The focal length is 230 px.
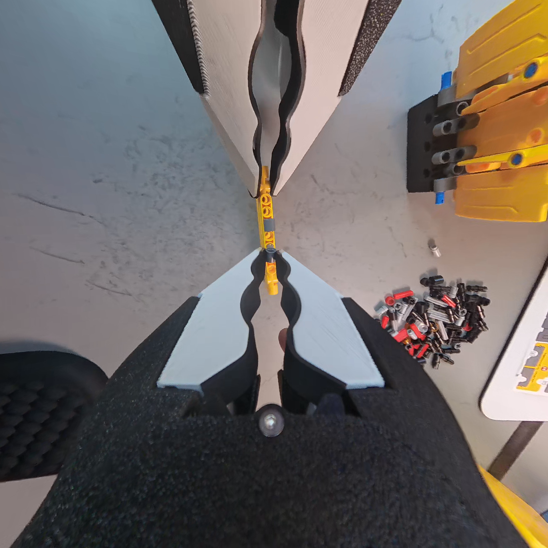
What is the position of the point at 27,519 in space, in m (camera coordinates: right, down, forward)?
(-0.276, 0.276, 0.258)

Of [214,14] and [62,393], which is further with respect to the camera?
[62,393]

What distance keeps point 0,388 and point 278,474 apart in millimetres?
264

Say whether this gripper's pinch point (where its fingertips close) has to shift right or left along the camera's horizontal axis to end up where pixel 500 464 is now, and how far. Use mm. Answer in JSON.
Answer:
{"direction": "right", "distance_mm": 288}

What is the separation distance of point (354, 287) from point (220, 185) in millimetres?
138

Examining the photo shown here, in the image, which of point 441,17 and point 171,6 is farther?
point 441,17

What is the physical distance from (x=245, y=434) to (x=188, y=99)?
187 mm

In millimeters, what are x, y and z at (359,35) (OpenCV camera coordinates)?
(33, -92, 89)

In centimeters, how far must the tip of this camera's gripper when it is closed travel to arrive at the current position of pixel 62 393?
21.3

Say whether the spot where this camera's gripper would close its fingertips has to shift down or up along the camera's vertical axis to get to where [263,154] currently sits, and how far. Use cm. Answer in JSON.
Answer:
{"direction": "up", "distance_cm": 7.1}

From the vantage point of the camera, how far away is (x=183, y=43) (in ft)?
0.270

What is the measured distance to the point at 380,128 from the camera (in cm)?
16.4

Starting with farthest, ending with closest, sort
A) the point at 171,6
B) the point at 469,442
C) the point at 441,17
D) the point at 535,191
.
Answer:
the point at 469,442 → the point at 441,17 → the point at 535,191 → the point at 171,6

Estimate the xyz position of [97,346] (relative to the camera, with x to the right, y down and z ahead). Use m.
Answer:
(-0.155, 0.064, 0.201)

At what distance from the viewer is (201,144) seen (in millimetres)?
160

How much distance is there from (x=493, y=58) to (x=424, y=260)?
13.2cm

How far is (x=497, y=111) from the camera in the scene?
121 millimetres

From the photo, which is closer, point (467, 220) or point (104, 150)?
point (104, 150)

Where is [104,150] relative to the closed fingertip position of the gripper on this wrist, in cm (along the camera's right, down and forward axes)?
(-11.5, -7.0, 0.3)

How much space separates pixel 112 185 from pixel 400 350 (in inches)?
7.84

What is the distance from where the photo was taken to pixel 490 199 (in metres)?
0.120

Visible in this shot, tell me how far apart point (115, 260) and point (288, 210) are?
14.0cm

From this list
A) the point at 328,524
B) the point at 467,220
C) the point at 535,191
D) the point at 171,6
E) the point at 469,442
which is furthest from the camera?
the point at 469,442

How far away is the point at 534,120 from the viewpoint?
0.106 meters

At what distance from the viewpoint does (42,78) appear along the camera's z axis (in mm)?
142

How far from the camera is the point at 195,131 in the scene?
0.157 meters

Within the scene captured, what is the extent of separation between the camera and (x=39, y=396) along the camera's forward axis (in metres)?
0.189
